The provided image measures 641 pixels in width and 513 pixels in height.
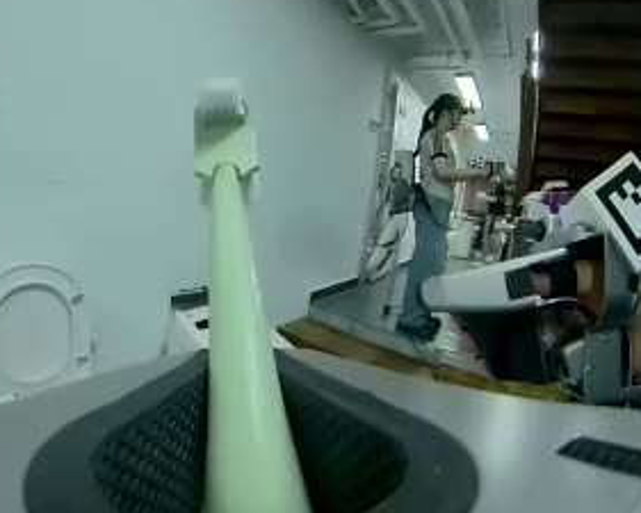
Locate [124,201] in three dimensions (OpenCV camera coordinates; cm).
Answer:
(-74.0, -19.1, 115.7)

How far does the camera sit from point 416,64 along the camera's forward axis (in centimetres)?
365.6

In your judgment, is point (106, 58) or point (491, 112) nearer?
point (106, 58)

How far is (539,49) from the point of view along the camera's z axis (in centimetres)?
247.7

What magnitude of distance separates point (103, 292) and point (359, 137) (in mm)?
2433

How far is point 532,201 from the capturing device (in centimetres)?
271.8

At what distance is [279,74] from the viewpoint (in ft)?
5.96

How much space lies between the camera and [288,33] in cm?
180.0

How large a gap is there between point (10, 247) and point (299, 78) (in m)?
1.85

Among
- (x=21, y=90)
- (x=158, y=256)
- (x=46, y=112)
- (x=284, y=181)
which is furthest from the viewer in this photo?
(x=284, y=181)

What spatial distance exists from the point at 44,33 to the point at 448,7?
280.9 cm

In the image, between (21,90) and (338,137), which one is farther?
(338,137)

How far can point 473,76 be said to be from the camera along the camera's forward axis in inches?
145.37

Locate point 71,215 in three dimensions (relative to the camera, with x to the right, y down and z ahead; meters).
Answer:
(-0.848, -0.114, 0.984)

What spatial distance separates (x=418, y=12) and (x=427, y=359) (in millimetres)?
2447

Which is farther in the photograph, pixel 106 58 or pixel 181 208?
pixel 181 208

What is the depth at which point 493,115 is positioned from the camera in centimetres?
497.0

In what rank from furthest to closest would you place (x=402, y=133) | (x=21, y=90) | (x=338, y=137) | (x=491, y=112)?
(x=491, y=112) > (x=402, y=133) > (x=338, y=137) > (x=21, y=90)

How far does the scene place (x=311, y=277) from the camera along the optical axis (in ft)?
8.71

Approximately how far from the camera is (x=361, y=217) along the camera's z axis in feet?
10.77

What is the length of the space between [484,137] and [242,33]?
4.58 metres

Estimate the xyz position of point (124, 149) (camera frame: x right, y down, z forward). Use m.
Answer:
(-0.725, -0.388, 1.099)

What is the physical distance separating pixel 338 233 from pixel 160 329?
176.2 cm
